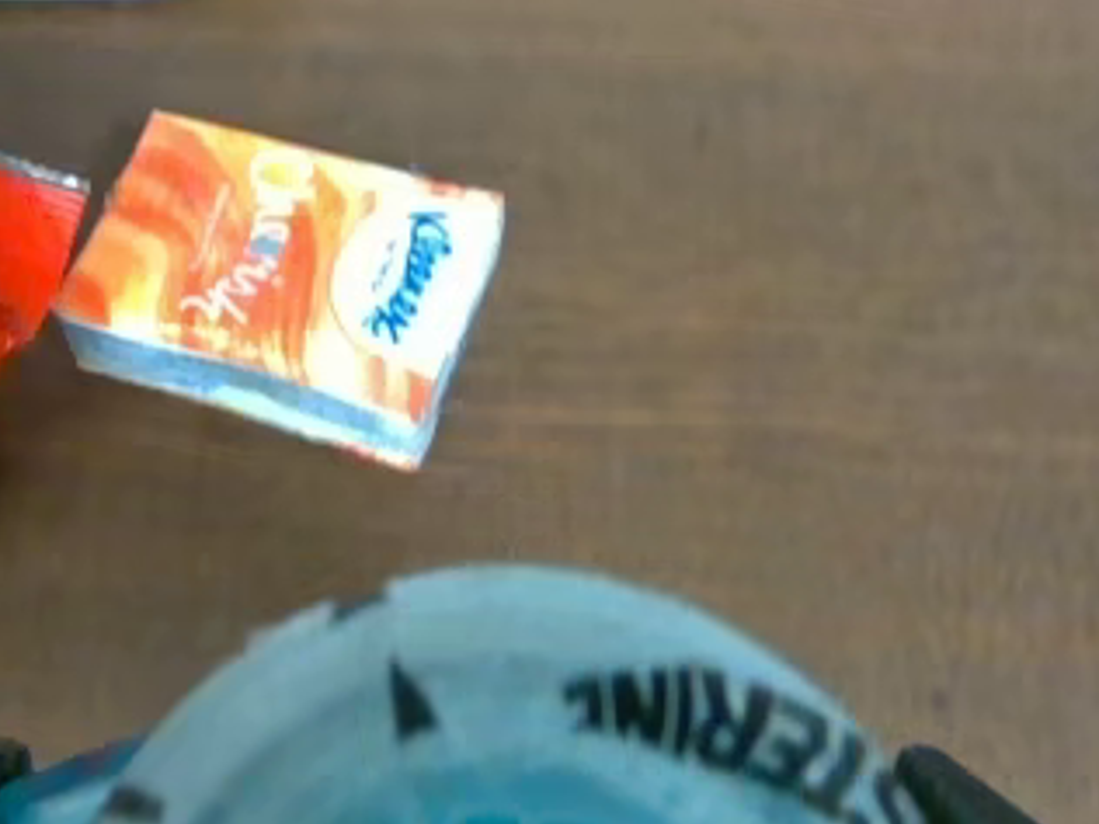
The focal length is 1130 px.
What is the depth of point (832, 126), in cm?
26.1
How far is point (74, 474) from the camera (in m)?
0.230
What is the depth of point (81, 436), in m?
0.234
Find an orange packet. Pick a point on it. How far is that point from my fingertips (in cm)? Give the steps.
Where the fingertips would meet: at (453, 811), depth: about 9.5 cm
Orange packet: at (276, 279), depth: about 21.4 cm
Ahead = object depth - fingertip depth = 21.4 - 9.5 = 11.9 cm
Right of the fingertips: about -3.4 cm
Down from the fingertips: about -5.7 cm
Straight-line distance = sqrt(ahead^2 + right^2 + down^2) = sqrt(11.9^2 + (-3.4)^2 + (-5.7)^2) = 13.6 cm
